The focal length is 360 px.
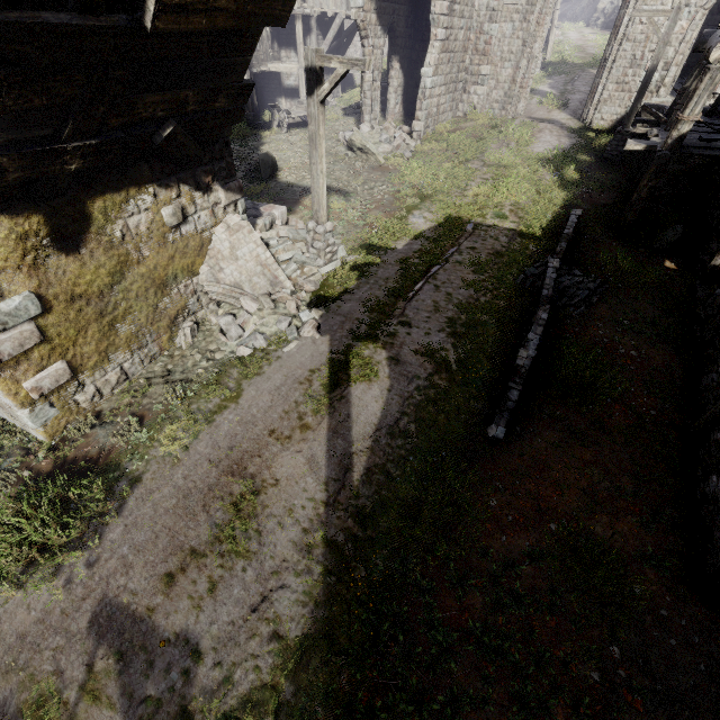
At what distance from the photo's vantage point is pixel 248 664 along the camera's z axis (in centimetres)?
418

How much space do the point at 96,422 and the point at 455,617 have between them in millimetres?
6883

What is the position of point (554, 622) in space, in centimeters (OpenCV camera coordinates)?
(244, 330, 453)

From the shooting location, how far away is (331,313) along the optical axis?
8.70 metres

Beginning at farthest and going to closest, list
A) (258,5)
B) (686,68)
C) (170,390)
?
(686,68) → (170,390) → (258,5)

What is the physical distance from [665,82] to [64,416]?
25862 millimetres

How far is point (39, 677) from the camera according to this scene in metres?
4.12

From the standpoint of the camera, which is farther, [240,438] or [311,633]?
[240,438]

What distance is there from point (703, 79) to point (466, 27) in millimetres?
13854

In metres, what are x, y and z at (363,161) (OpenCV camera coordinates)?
(0.18, -9.02, 16.36)

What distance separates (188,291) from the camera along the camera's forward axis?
815cm

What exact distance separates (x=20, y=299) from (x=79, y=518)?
3366 mm

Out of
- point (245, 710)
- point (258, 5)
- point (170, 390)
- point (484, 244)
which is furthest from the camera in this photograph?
point (484, 244)

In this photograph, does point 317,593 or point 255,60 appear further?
point 255,60

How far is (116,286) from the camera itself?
6.59m

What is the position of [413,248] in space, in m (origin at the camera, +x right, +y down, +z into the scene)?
(1.62, -3.39, 10.89)

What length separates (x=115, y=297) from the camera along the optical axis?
261 inches

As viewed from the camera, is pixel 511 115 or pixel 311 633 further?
pixel 511 115

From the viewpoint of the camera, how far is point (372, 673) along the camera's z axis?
4141mm

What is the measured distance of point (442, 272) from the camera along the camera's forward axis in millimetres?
9969

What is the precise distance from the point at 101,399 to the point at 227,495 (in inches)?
140

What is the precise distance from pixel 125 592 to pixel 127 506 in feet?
4.02

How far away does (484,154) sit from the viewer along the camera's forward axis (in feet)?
53.2
